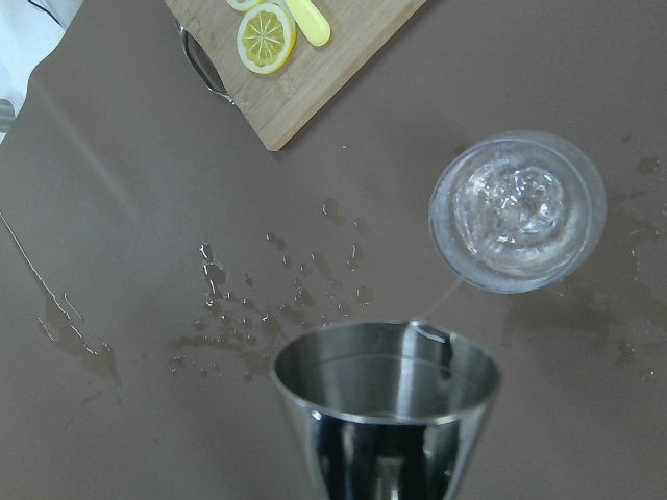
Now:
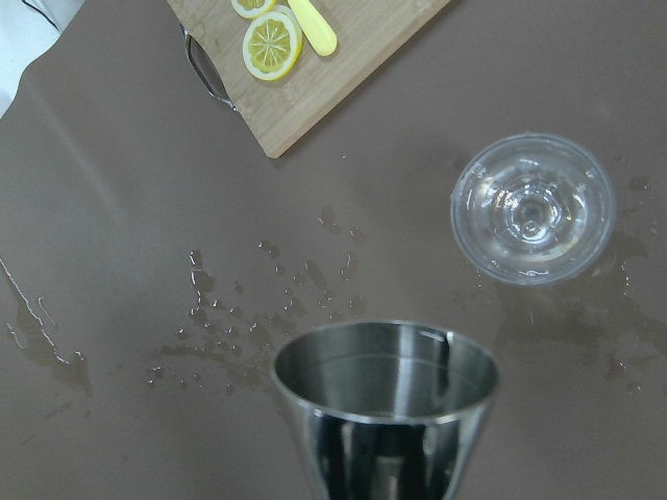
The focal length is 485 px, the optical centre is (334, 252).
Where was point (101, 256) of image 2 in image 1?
[118, 252]
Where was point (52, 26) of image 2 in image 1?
[58, 24]
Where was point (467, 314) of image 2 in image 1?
[473, 302]
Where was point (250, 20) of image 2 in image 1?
[243, 12]
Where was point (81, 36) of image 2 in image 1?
[83, 35]
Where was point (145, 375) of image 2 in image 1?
[168, 364]
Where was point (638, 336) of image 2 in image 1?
[648, 322]
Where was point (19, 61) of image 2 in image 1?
[28, 61]
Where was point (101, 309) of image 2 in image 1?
[122, 303]
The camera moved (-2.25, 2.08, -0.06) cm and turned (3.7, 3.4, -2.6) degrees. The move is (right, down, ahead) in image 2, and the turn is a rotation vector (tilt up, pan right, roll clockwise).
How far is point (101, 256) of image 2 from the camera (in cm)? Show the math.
Same point in image 1: (118, 252)
Lens distortion: small
With the camera's turn undone = (118, 252) rotated by (-3.7, -3.4, 2.6) degrees = (82, 273)
Disparity in x = 82 - 101 = -19 px
Pixels from centre = 82 - 334 = -252 px
Depth = (focal length × move right - pixels from centre × move ahead) / disparity = (485 × (-2.25) - (-252) × (-0.06)) / (-19) = (-1091.25 - 15.12) / (-19) = -1106.37 / (-19) = 58.2 cm
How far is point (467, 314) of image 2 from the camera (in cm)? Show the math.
Same point in image 1: (473, 302)
Lens distortion: small
With the camera's turn undone = (473, 302) rotated by (-3.7, -3.4, 2.6) degrees = (440, 339)
Disparity in x = 440 - 467 = -27 px
Pixels from centre = 440 - 334 = 106 px
Depth = (focal length × move right - pixels from centre × move ahead) / disparity = (485 × (-2.25) - 106 × (-0.06)) / (-27) = (-1091.25 - (-6.36)) / (-27) = -1084.89 / (-27) = 40.2 cm
